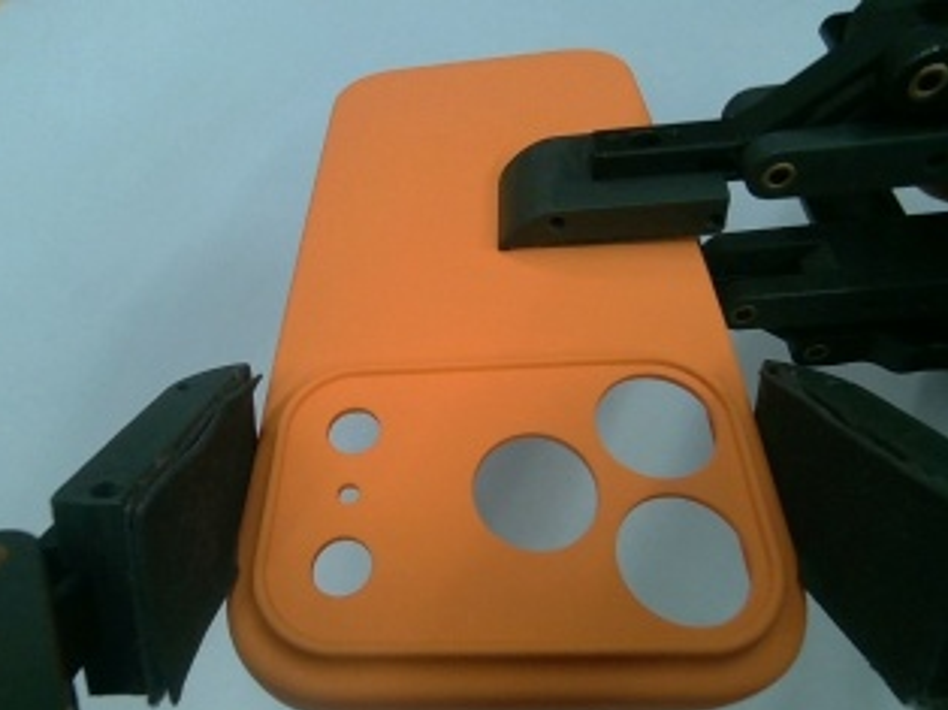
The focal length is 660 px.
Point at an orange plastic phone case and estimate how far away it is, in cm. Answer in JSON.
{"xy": [466, 339], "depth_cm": 10.2}
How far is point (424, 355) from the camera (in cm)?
10.1
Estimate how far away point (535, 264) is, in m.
0.11
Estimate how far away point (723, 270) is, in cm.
13.9
